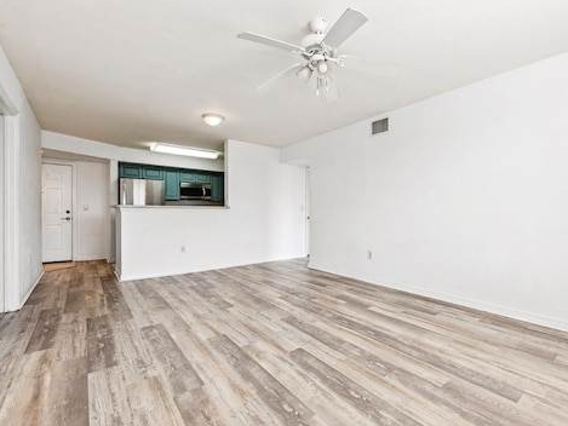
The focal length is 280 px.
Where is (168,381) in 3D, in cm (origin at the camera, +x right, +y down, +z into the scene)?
(-66, 100, 174)

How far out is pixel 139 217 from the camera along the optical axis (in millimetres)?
4664

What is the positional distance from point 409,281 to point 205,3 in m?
3.41

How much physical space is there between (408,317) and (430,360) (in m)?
0.79

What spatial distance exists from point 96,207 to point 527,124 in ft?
24.7

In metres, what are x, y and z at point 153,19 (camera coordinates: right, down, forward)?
(-0.90, -1.37, 2.18)

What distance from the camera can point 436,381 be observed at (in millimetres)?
1560

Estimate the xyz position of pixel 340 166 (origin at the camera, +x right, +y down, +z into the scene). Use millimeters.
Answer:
(959, -748, 4523)

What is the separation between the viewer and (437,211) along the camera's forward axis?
3.13 meters

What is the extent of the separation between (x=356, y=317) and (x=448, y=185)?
1.82m

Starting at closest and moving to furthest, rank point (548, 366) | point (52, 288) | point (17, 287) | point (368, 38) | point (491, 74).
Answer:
point (548, 366) → point (368, 38) → point (491, 74) → point (17, 287) → point (52, 288)

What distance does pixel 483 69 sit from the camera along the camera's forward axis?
8.29ft

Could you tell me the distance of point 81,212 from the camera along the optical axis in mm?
6463

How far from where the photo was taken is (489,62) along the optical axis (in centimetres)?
240

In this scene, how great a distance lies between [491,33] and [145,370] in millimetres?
3409

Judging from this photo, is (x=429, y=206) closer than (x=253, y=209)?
Yes

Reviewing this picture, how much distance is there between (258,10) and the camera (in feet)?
6.49

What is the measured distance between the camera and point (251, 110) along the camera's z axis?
12.9ft

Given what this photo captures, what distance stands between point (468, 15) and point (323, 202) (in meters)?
3.29

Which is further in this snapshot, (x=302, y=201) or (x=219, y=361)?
(x=302, y=201)

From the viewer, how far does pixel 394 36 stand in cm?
214

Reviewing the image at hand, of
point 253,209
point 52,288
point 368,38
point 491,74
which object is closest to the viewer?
point 368,38
